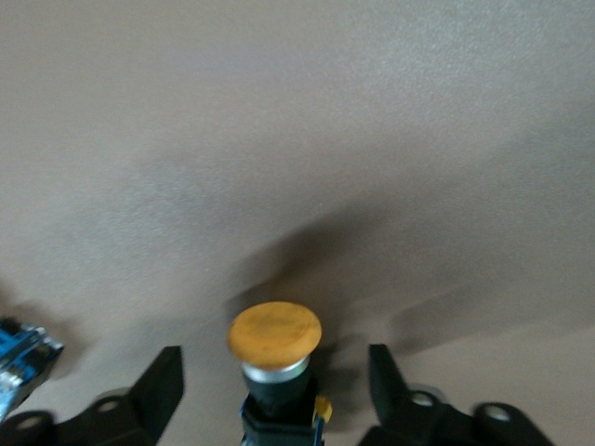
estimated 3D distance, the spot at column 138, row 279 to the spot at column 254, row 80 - 10.9 centimetres
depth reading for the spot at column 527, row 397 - 16.0 centimetres
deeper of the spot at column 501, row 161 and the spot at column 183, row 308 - The spot at column 183, row 308
